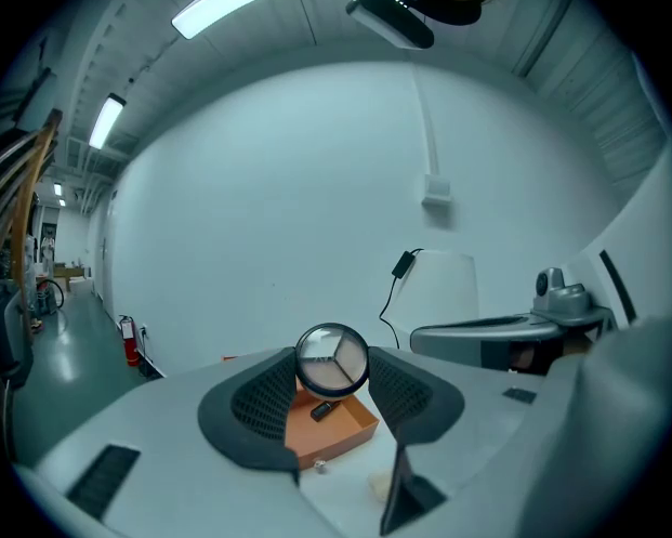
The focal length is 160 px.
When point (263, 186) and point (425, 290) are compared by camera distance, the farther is point (263, 186).
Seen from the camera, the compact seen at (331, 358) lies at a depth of 9.4 cm.
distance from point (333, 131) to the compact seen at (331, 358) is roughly 72.8 cm
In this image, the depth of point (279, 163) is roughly 56.1 cm.
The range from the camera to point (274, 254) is 55.8 cm.
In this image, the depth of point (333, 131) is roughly 52.3 cm.
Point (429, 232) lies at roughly 46.7 cm from the camera.
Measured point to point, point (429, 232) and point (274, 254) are 52.2 cm apart.
